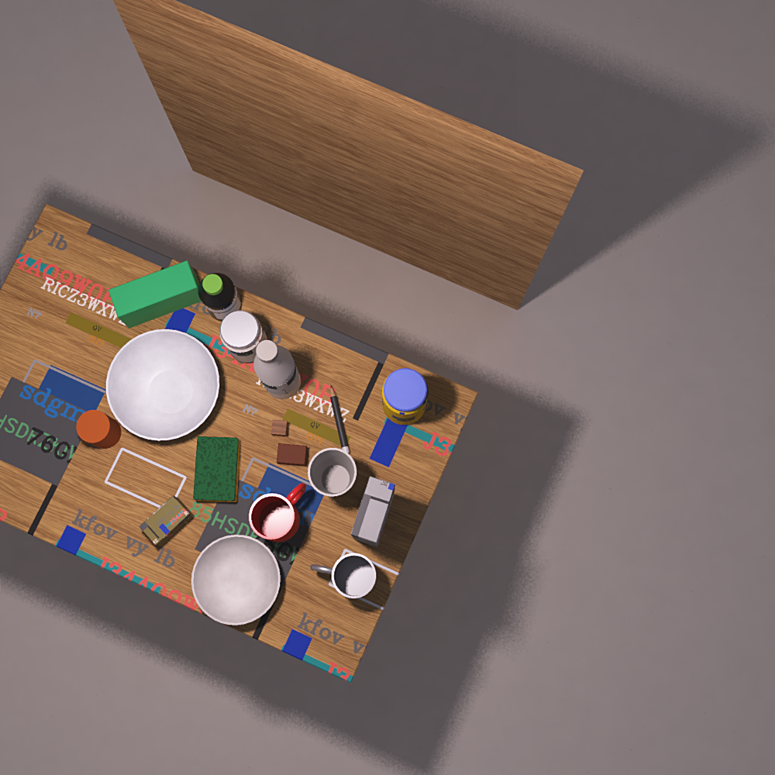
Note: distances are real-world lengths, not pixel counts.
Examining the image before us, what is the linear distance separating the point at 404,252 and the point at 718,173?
0.762 m

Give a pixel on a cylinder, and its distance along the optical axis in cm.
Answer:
(98, 429), 162.8 cm

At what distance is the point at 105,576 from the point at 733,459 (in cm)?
139.5

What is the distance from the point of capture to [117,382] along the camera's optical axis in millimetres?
1673

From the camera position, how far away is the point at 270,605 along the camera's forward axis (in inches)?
63.38

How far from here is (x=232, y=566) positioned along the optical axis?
165.8 cm

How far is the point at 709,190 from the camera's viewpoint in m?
2.425

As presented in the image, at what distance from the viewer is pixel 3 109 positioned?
8.074 feet

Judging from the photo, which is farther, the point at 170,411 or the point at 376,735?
the point at 376,735

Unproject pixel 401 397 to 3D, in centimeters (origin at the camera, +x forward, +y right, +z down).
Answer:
(157.9, 2.0, 1.6)

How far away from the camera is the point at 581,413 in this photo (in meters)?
2.328

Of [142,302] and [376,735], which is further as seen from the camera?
[376,735]

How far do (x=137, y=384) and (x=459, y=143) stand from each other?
2.126ft

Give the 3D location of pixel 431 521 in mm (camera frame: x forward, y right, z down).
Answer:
(2284, 95, 291)

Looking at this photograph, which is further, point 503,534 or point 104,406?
point 503,534

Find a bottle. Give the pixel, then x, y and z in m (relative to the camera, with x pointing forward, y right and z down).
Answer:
(277,370), at (1.547, -0.163, -0.026)

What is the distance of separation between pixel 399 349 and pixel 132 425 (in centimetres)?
83.1

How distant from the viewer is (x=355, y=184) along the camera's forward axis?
2050 mm

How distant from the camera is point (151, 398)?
5.602 feet
